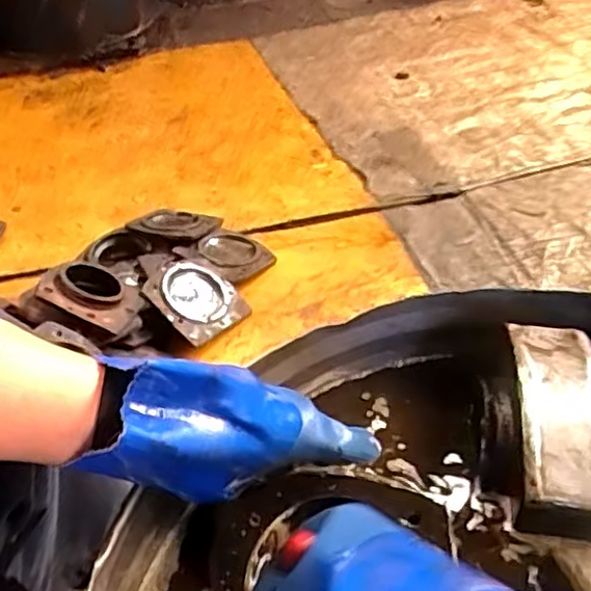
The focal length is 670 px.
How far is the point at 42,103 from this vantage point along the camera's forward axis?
5.932ft

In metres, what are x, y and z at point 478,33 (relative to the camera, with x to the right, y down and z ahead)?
(0.531, -0.763, 1.994)

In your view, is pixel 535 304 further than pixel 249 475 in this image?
Yes

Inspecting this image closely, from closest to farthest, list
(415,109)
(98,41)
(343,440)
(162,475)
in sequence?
(162,475) < (343,440) < (415,109) < (98,41)

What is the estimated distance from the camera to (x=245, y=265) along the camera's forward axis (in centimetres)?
115.9

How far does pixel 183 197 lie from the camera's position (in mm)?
1354

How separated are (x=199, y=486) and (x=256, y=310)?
0.704m

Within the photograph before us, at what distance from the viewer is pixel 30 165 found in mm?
1510

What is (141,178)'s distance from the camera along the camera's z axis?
1.431 meters

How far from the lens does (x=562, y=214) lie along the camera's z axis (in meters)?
1.276

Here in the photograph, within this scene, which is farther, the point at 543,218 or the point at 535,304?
the point at 543,218

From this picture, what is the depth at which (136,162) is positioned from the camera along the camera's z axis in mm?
1478

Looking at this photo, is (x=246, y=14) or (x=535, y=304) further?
(x=246, y=14)

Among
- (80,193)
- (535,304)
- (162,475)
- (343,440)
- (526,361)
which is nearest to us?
(162,475)

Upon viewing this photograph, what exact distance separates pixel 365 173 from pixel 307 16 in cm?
111.9

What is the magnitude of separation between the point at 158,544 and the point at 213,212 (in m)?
0.906

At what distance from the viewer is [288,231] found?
4.089 feet

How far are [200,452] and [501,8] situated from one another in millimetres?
2176

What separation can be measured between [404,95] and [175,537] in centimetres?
146.6

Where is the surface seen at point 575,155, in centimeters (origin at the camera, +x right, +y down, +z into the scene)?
(58.6, -29.3, 143.6)

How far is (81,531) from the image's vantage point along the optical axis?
1.893ft

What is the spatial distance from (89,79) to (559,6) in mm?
1492

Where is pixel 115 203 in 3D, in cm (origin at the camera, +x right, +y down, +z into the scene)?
(-37.0, -18.9, 136.3)
